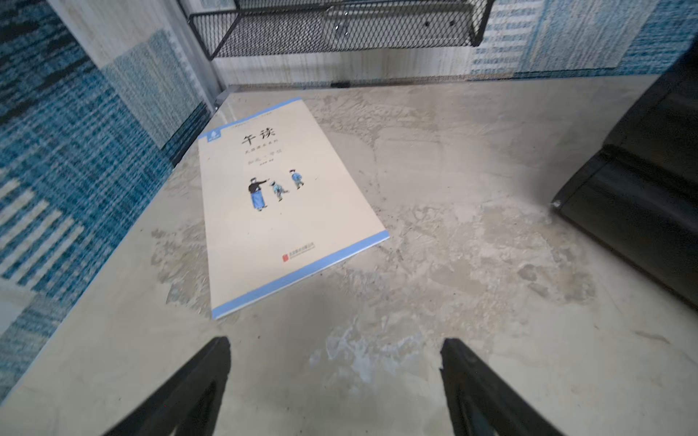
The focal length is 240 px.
Q1. How far is point (232, 388) from where the picture was taken? [centimetres] No need to be exact. Leave out the unit.
A1. 16

Q2. Check: point (281, 289) nearer than 40 cm to camera? (yes/no)
A2. yes

Q3. distance camera point (269, 371)
[centimetres] No need to be exact. Leave out the unit.
A3. 17

Q4. depth of point (554, 348)
[centimetres] No need to be exact. Leave out the unit.
A4. 16

Q5. Please tell me whether point (386, 422) or point (65, 331) is farther from the camera.
A5. point (65, 331)

